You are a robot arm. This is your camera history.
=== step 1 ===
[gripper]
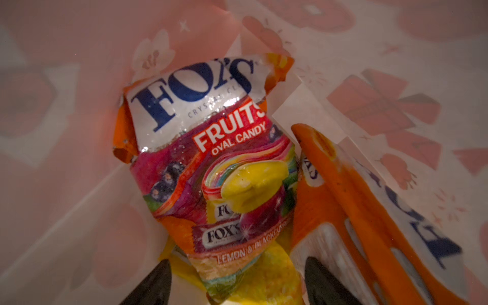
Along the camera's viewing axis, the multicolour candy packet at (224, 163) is 0.085 meters out.
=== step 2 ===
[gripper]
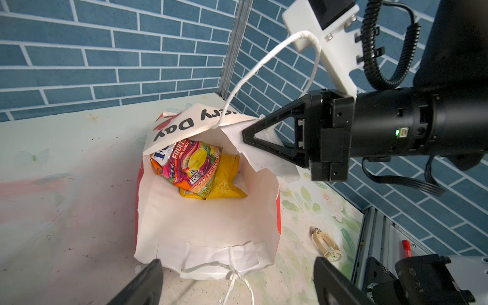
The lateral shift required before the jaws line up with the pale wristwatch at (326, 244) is 0.217 meters to the right.
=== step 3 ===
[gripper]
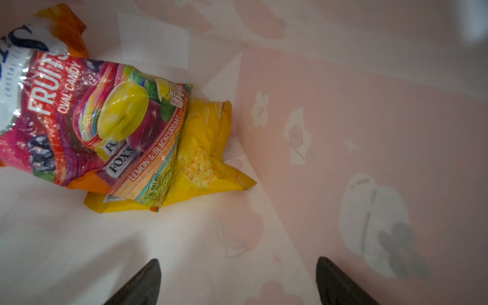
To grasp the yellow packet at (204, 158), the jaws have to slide left.
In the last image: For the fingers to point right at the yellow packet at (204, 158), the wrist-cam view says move up.
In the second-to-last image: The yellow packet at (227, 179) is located 0.286 meters from the end effector's fingertips.
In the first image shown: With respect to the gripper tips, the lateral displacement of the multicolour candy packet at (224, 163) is 0.006 meters to the left.
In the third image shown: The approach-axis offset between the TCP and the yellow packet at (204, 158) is 0.094 meters.
